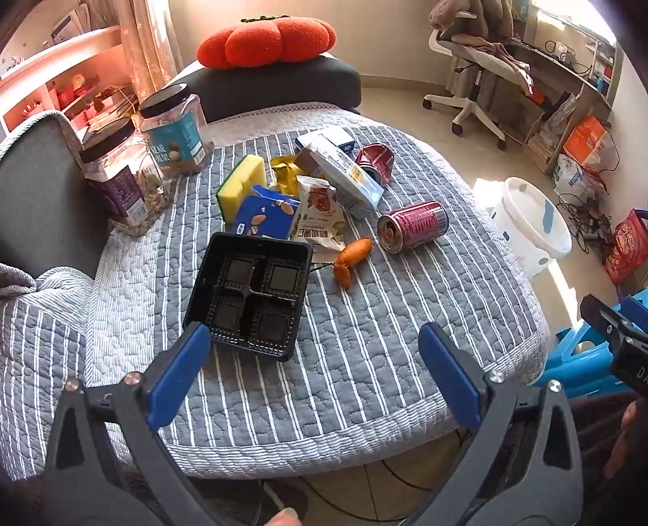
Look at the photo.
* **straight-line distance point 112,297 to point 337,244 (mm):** 318
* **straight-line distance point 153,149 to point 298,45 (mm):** 383
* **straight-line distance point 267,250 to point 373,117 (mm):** 1131
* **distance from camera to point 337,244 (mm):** 298
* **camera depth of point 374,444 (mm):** 185
